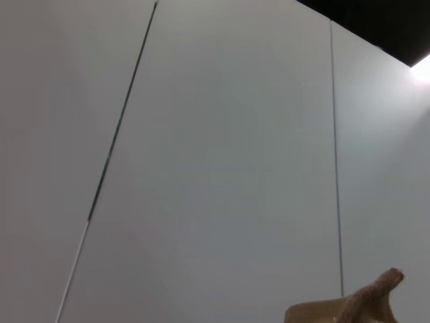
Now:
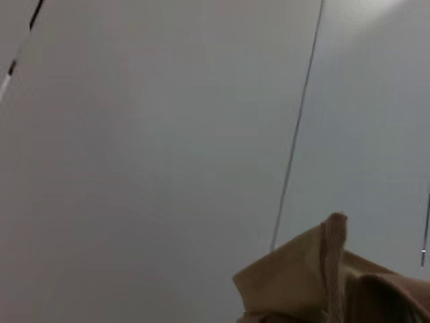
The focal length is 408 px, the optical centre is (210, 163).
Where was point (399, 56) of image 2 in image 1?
[422, 181]
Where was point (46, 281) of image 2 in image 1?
out of view
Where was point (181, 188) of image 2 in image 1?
out of view
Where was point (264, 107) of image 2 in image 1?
[303, 259]
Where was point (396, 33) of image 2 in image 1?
[412, 160]
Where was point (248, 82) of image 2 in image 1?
[282, 238]
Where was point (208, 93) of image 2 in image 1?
[247, 257]
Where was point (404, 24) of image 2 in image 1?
[417, 151]
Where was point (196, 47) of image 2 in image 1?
[229, 216]
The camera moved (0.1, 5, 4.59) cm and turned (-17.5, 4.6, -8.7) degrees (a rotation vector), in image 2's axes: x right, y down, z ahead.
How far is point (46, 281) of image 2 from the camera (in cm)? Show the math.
In image 1: out of view, so can't triangulate
Depth by eye: about 41.3 cm
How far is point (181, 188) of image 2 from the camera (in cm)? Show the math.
In image 1: out of view, so can't triangulate
Depth by eye: about 51.5 cm
